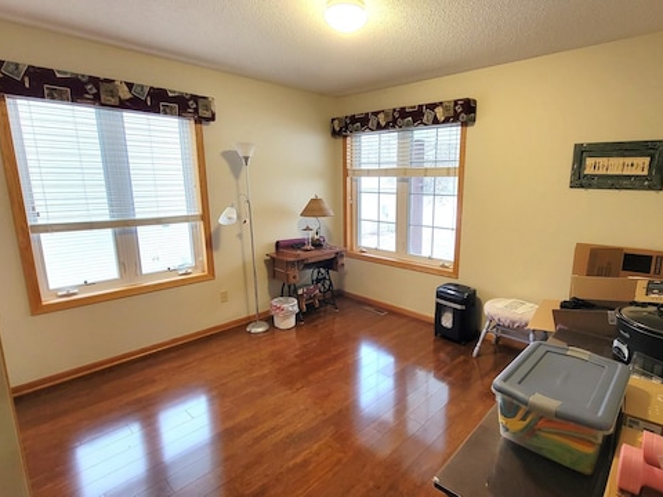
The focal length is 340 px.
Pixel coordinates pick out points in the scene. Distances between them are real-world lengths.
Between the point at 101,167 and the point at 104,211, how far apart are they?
327mm

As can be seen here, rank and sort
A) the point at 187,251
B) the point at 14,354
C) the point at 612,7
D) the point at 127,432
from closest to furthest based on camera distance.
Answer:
1. the point at 612,7
2. the point at 127,432
3. the point at 14,354
4. the point at 187,251

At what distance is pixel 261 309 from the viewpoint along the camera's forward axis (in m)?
3.85

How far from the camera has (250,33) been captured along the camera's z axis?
7.76 feet

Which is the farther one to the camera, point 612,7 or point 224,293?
point 224,293

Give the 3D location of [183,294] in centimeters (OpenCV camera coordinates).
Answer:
(-130, 42, 327)

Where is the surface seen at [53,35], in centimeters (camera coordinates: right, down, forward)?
(-180, -140, 251)

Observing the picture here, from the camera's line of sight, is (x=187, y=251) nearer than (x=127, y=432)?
No

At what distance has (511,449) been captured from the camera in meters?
0.88

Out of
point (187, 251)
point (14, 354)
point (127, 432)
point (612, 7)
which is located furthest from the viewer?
point (187, 251)

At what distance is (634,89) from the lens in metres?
2.05

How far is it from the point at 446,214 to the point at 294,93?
6.81 feet

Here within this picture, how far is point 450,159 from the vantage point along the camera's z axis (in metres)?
3.16

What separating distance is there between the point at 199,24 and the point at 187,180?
1.33 m

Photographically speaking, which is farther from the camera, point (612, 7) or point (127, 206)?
point (127, 206)

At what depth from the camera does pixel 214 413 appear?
2299 mm

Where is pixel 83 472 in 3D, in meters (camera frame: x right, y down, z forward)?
(-1.24, 1.14, 1.92)

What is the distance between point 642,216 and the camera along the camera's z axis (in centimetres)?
209

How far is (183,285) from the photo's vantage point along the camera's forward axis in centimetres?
326

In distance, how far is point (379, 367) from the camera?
8.95 feet

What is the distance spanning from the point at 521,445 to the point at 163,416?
2.17 meters

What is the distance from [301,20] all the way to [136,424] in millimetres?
2635

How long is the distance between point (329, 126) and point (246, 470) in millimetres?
3494
